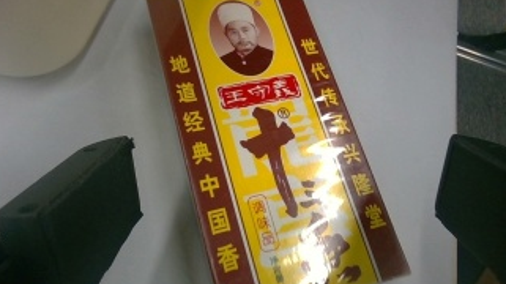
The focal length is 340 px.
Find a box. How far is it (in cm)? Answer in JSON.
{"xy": [301, 242], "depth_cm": 10.3}
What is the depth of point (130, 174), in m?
0.09
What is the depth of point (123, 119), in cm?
13.1
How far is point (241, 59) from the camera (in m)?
0.12
